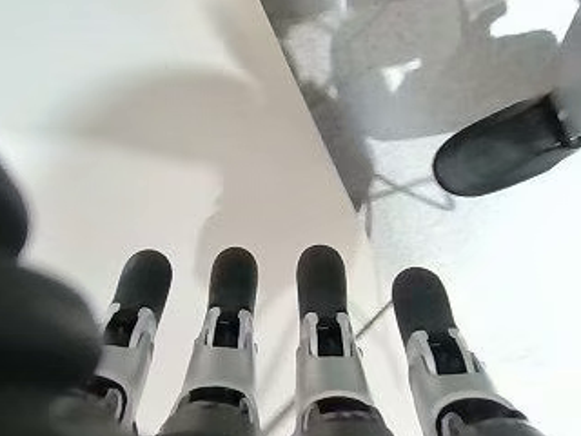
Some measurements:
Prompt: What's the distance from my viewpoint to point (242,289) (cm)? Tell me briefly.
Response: 13.2 cm or so.

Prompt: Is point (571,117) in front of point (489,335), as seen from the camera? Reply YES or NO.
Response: YES.

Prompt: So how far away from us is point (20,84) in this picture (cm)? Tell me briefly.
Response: Around 17.2 cm.

